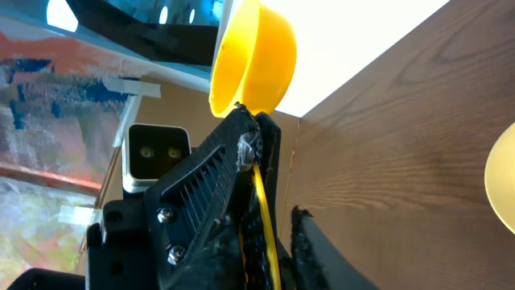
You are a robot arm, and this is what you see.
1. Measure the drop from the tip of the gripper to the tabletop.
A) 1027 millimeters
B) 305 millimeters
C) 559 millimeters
B
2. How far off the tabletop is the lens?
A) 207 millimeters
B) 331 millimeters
B
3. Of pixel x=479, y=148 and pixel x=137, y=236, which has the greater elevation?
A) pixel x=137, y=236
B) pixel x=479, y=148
A
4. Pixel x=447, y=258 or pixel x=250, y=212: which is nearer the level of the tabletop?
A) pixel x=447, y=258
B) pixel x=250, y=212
A
